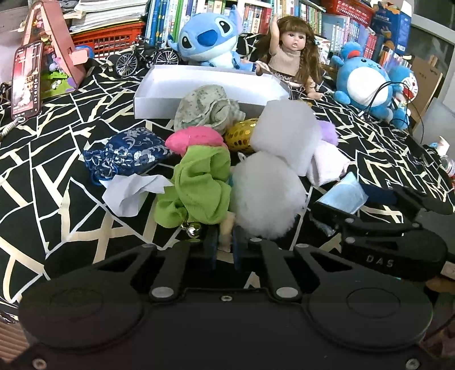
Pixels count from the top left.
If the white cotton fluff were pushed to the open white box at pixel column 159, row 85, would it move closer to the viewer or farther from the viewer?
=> Farther.
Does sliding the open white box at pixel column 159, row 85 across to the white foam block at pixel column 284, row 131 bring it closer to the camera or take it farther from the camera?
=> Closer.
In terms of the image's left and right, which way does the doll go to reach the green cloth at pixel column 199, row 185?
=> Left.
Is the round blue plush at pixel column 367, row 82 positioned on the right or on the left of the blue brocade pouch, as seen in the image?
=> Right.
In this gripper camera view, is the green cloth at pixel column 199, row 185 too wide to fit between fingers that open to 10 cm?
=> No.
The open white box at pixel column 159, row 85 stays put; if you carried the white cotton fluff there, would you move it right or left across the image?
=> Left.
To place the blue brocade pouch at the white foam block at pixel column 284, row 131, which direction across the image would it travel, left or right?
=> Right.
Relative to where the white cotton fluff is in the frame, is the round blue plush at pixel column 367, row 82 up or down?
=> Up.
